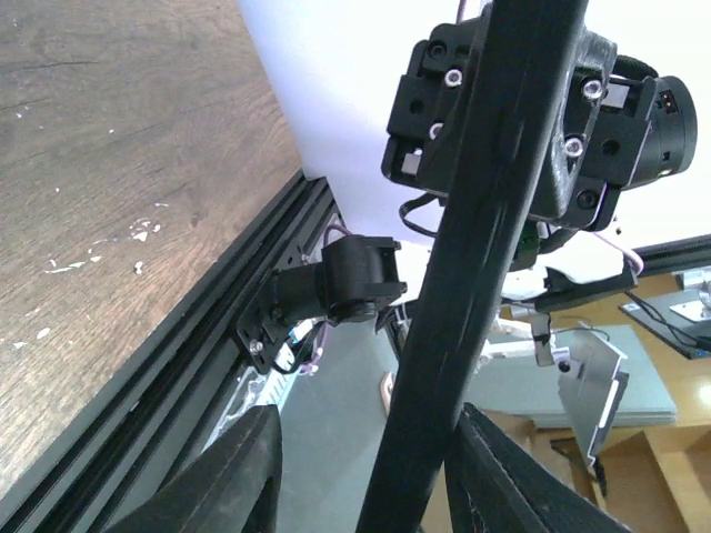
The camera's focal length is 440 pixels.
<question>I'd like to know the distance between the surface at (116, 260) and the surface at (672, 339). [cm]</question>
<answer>72.0 cm</answer>
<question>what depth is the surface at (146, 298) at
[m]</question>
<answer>0.343 m</answer>
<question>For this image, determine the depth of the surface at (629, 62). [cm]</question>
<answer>17.9 cm</answer>
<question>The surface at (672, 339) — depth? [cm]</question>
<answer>63.2 cm</answer>
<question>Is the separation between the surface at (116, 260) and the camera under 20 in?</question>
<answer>Yes</answer>
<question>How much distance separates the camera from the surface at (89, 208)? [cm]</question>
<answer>31.1 cm</answer>
